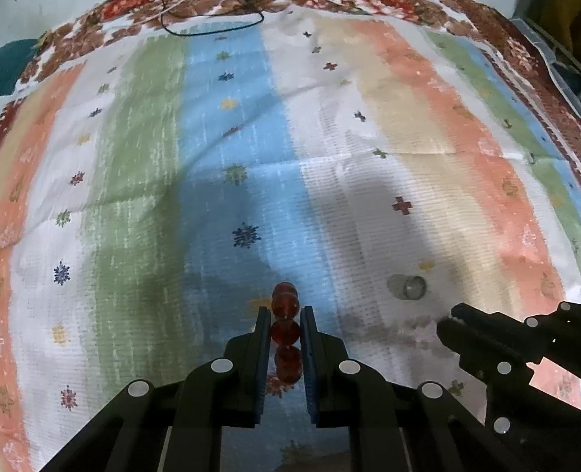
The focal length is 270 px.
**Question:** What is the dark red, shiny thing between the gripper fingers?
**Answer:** It looks like a short row of dark red beads.

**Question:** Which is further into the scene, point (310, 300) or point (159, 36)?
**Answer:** That would be point (159, 36).

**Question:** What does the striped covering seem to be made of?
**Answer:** It seems to be made of fabric.

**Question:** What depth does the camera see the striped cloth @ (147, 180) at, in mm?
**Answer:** Looks like 234 millimeters.

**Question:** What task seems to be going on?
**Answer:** Picking up small beads

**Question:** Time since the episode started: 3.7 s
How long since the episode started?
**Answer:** 3.7 seconds

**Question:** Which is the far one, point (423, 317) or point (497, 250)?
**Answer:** It would be point (497, 250).

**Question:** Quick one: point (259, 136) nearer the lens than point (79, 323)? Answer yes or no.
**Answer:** no

